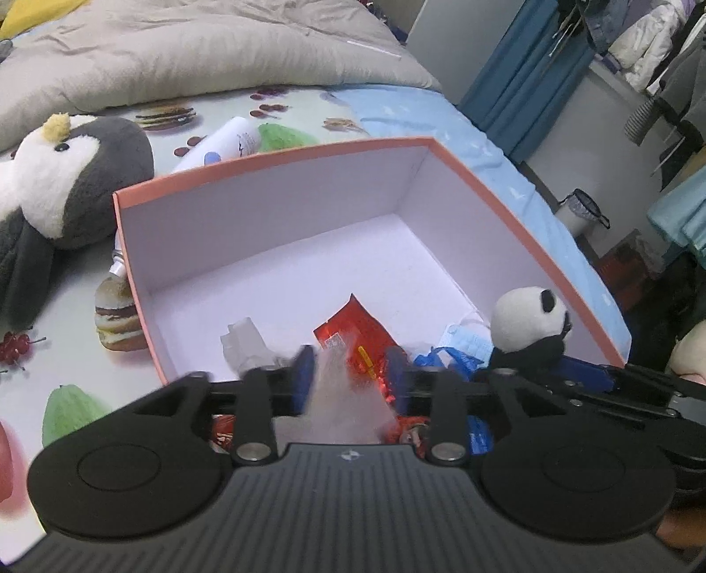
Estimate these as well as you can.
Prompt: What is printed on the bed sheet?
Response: The sheet has pictures of food, such as burgers and red berries, and green leaves.

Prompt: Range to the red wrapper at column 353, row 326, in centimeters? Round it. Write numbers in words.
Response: Twenty-seven centimetres.

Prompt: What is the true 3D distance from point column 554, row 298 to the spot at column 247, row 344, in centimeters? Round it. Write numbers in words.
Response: Twenty-three centimetres.

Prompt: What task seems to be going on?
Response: The gripper seems to be picking up or placing small items in a box on a bed.

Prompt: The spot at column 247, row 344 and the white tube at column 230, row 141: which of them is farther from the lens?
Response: The white tube.

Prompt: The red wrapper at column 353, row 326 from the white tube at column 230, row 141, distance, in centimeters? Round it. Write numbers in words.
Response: Twenty-four centimetres.

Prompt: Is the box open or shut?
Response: The box is open at the top.

